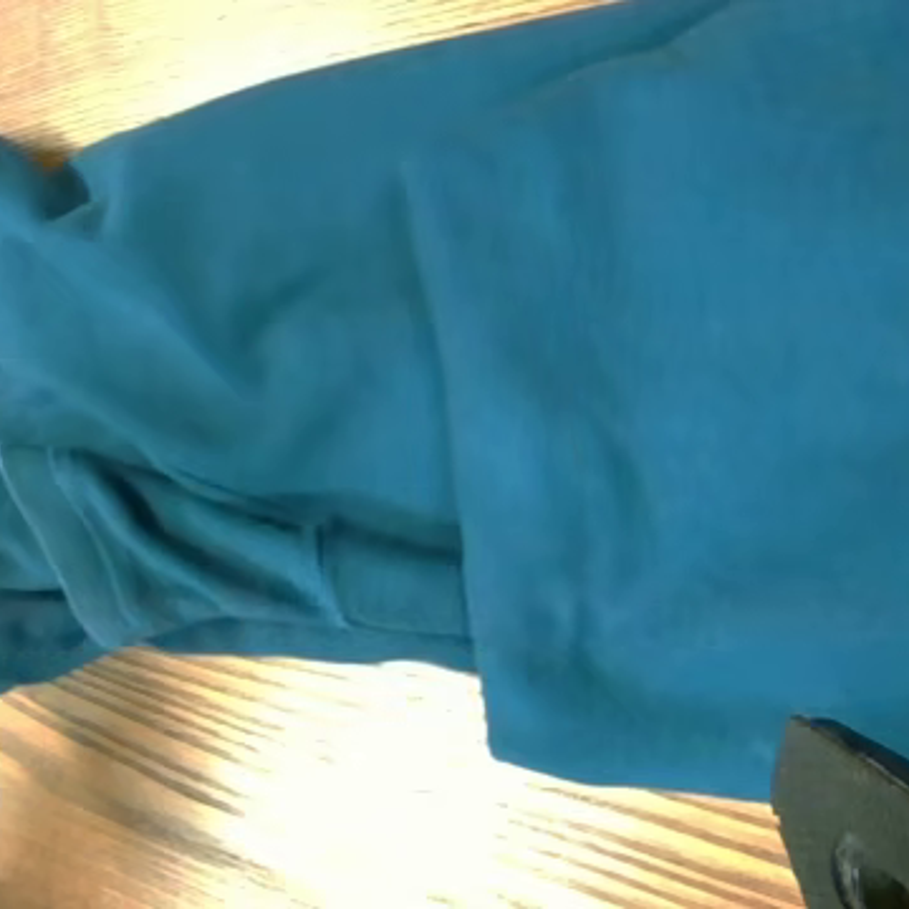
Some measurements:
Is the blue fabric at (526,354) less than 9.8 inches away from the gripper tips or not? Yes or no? yes
